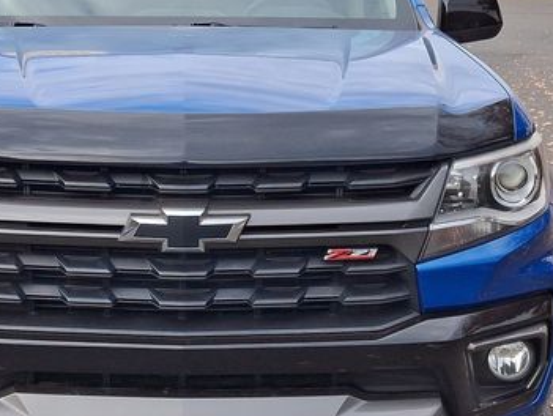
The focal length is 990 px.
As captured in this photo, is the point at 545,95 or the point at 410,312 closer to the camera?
the point at 410,312

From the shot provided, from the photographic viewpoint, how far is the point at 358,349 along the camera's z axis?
2323mm

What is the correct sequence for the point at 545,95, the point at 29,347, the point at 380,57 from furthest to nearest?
the point at 545,95
the point at 380,57
the point at 29,347

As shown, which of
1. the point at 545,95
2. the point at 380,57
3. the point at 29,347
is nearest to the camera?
the point at 29,347

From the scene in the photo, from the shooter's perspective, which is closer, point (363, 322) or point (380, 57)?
point (363, 322)

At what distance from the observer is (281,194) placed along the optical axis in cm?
232

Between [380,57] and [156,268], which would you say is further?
[380,57]

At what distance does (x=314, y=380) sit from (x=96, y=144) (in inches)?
29.9

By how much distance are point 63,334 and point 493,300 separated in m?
1.03

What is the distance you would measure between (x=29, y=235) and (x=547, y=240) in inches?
50.9

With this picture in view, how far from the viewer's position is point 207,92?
2456mm

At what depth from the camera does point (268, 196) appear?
7.61ft

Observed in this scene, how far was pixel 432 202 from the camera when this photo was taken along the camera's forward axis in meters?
2.39

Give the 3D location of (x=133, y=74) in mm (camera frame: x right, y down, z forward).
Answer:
(-376, -350, 2578)

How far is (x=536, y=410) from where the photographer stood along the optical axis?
8.70 ft

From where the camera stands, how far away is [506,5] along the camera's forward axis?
39.8 meters

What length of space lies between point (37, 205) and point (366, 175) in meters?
0.77

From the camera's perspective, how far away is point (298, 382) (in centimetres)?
238

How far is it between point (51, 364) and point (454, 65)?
1458mm

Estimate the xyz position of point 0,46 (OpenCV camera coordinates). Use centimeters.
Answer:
(-83, -49, 292)

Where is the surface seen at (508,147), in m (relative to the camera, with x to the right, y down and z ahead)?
(0.58, -0.15, 2.56)

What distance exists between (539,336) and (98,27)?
1.66 m

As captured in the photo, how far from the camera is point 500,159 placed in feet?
8.28
